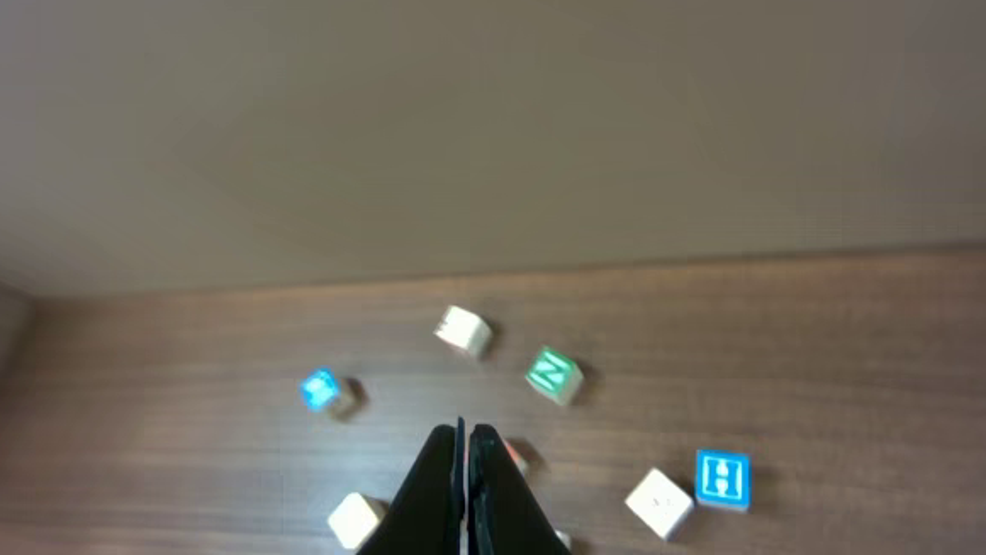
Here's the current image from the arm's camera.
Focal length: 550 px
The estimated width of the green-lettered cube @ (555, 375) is 0.04 metres.
